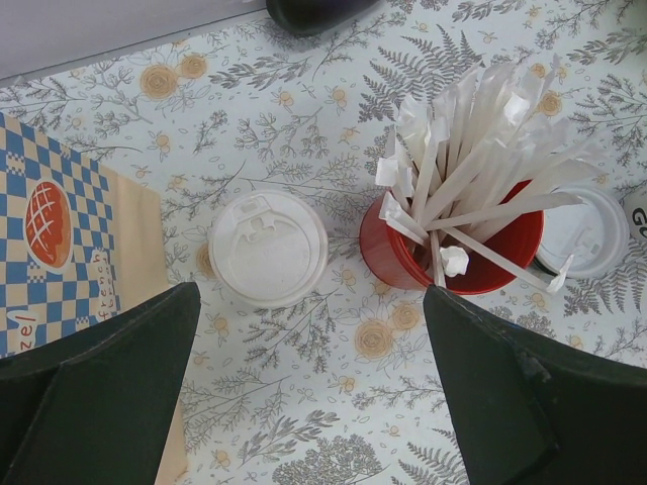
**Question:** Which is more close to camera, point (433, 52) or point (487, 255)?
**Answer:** point (487, 255)

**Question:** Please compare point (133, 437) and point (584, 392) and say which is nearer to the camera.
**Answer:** point (584, 392)

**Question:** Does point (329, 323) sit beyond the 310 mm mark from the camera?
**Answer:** yes

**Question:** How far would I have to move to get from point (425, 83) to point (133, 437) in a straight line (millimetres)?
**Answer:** roughly 437 mm

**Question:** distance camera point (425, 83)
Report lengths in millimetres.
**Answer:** roughly 433 mm

